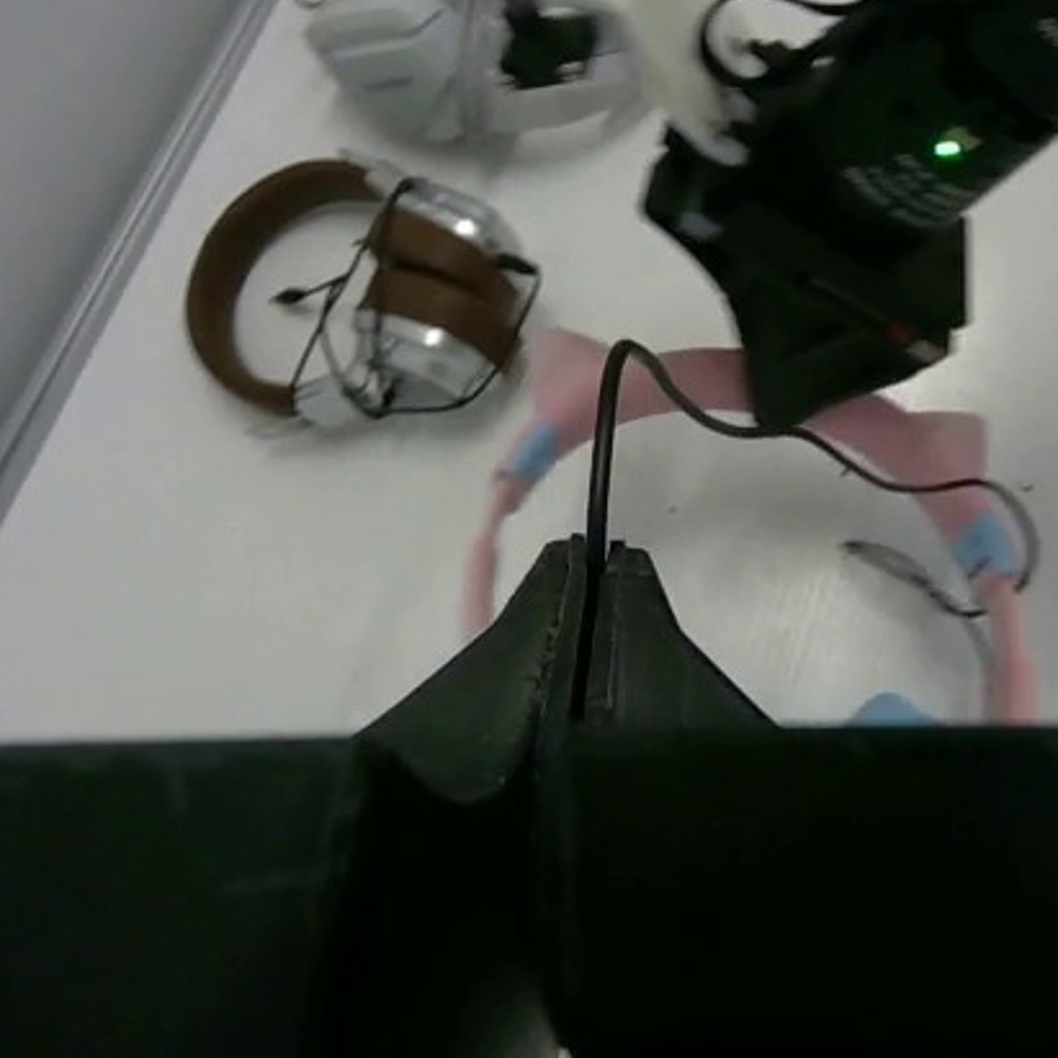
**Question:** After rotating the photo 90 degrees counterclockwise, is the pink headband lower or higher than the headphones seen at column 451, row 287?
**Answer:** higher

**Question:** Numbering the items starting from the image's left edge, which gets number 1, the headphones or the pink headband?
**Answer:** the headphones

